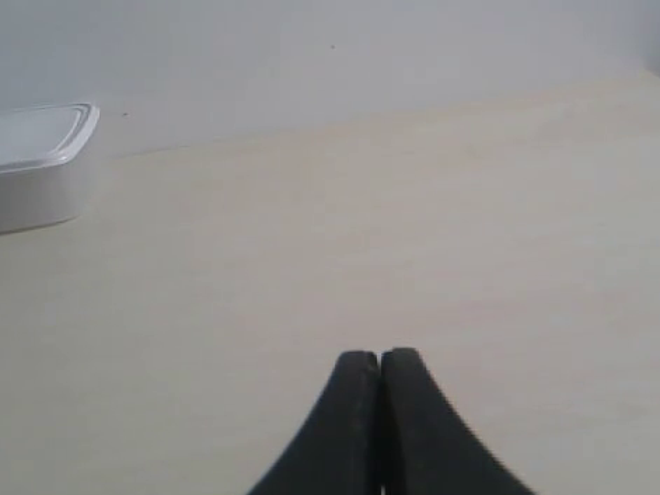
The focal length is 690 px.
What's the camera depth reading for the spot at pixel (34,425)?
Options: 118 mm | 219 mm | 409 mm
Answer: 409 mm
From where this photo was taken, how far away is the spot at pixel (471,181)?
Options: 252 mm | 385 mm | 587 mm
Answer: 587 mm
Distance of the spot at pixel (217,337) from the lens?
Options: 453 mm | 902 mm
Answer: 453 mm
